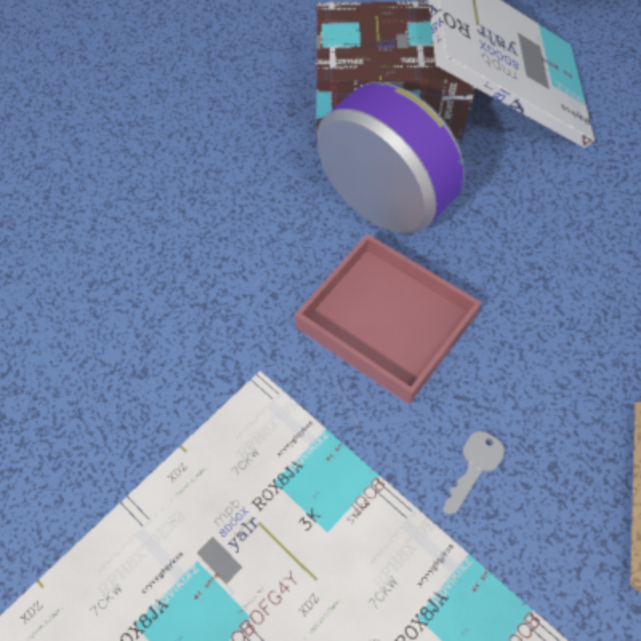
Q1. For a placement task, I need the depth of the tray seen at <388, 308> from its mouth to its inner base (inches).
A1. 0.5

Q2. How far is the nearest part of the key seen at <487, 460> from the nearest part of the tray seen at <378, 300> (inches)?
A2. 1.4

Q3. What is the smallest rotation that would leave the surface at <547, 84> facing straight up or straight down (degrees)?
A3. 35

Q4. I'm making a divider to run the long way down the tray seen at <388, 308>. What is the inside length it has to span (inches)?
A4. 2.8

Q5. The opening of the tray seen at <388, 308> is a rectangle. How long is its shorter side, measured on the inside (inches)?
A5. 2.5

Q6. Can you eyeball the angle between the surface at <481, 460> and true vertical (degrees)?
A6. 88

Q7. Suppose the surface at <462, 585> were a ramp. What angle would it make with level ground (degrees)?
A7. 0

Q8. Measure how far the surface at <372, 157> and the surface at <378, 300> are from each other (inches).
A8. 3.2

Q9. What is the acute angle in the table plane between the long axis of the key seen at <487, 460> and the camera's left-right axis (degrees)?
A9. 55

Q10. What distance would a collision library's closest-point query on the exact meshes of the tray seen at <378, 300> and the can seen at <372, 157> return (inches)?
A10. 0.5

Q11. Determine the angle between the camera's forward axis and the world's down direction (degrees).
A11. 29

